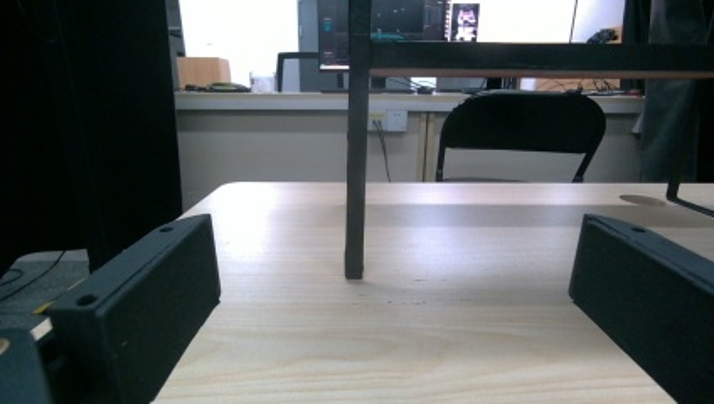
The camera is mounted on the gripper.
Looking at the spot at (79, 138) and the spot at (453, 312), what sits nearer the lens is the spot at (453, 312).
The rack leg at (354, 169) is at a depth of 26.7 centimeters.
The distance from the camera to the spot at (553, 302) comes out to 26.5 centimeters.
The z-distance from the camera to the spot at (445, 332) is 23.2 centimeters.
Of the spot at (475, 152) and the spot at (101, 155), the one in front from the camera's view is the spot at (101, 155).
As far as I can tell, the spot at (160, 116) is 117.2 centimeters from the camera.
The 3D distance between the spot at (553, 302) and the rack leg at (354, 169) comes to 17.4 centimeters.
